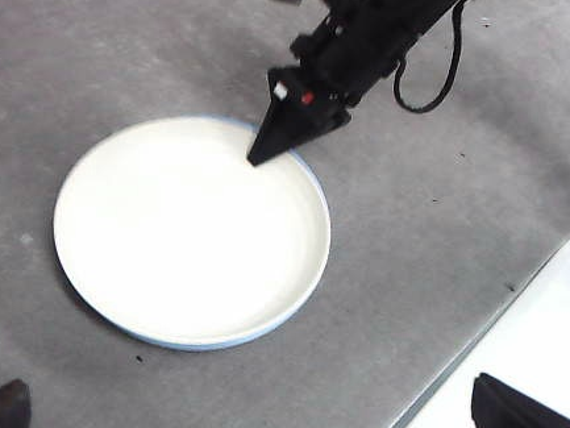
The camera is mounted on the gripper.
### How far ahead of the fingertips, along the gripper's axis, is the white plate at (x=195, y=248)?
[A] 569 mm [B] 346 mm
B

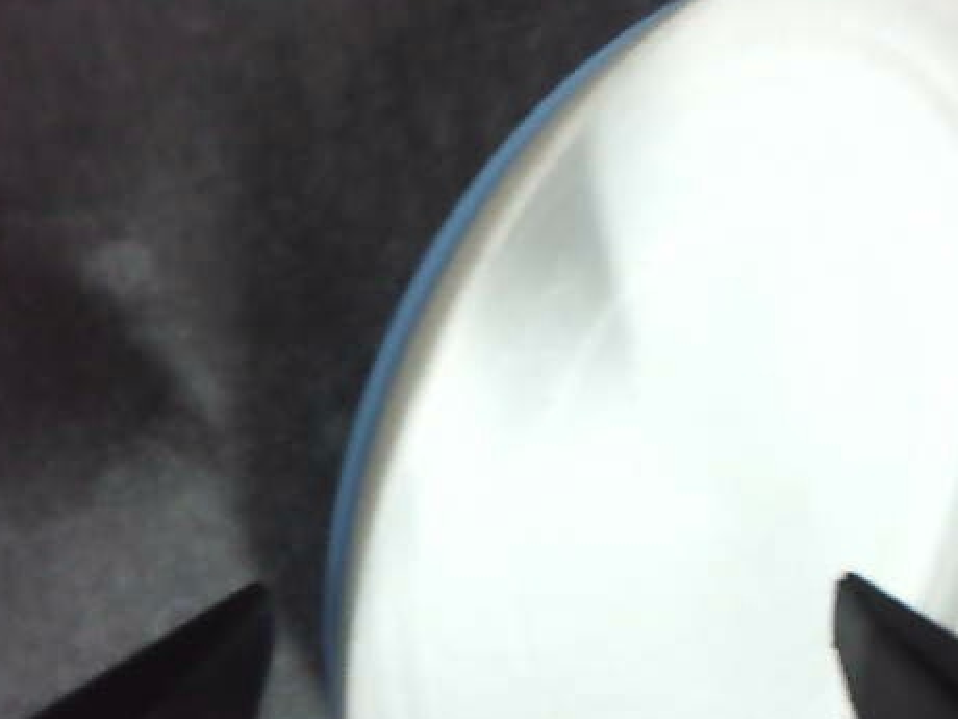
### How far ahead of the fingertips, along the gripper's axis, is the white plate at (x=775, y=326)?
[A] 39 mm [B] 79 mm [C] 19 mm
B

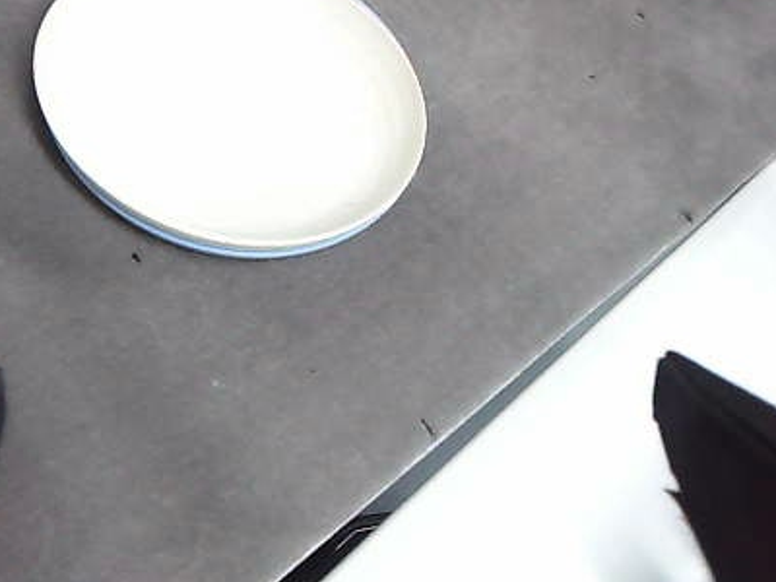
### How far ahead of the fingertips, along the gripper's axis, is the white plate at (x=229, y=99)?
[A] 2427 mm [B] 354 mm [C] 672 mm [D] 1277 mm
B

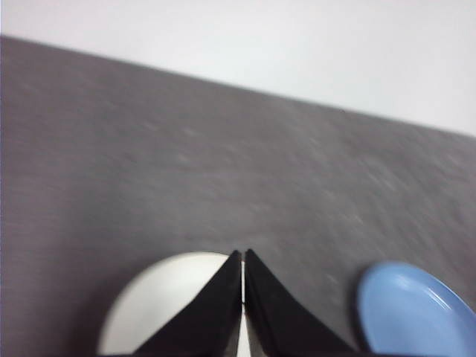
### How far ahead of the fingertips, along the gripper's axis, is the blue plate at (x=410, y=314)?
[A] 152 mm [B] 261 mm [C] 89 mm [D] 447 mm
B

